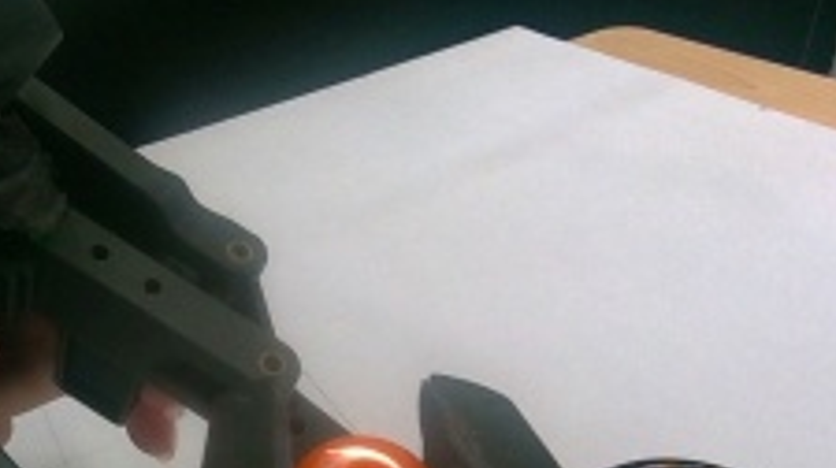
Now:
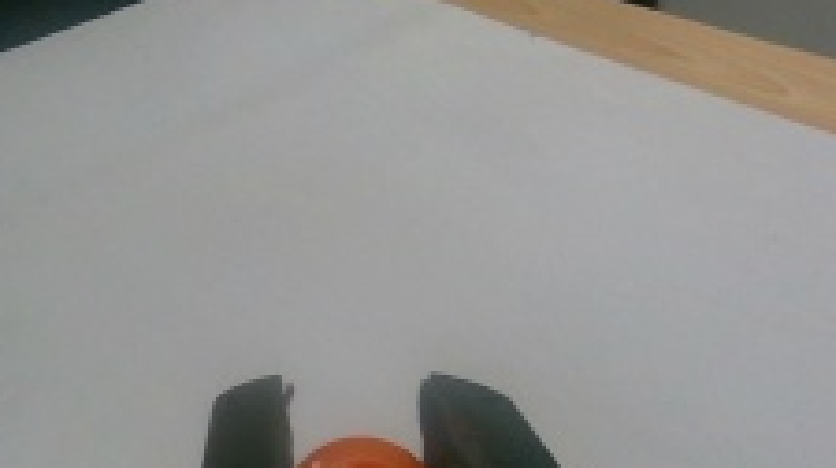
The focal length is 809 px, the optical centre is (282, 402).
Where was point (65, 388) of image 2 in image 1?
[396, 367]
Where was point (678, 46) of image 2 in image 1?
out of view
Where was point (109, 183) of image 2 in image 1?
[398, 214]
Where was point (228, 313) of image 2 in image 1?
[524, 320]
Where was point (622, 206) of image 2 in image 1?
out of view
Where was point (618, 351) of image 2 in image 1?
out of view
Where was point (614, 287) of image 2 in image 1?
out of view
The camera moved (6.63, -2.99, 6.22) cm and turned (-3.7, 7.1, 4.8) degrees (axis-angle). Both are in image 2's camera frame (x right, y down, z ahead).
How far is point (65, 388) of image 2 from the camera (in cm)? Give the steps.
In image 1: (396, 367)
Lens distortion: small
Corrected for the turn = (396, 367) rotated by (3.7, -7.1, -4.8) degrees = (290, 310)
Shift in x = 290 - 65 = 225 px
Pixels from centre = 290 - 282 = 8 px
Depth = (focal length · move right - pixels from centre · move ahead) / shift = (809 · 6.63 - 8 · 6.22) / 225 = (5363.67 - 49.76) / 225 = 5313.91 / 225 = 23.6 cm
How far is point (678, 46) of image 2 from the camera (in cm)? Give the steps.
In image 1: out of view, so can't triangulate
Depth ≈ 37.4 cm
